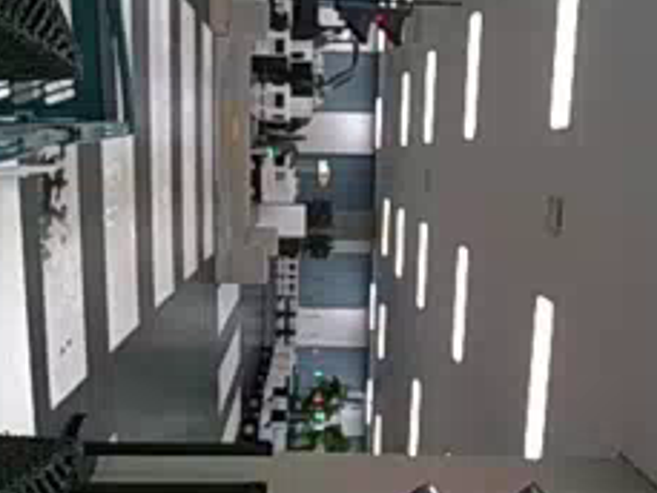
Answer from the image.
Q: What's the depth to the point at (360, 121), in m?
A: Its depth is about 11.15 meters.
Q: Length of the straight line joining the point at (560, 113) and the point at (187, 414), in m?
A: Just about 3.76 meters.
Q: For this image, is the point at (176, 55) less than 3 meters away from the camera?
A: no
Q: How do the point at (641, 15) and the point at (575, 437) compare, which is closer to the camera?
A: The point at (641, 15) is closest.
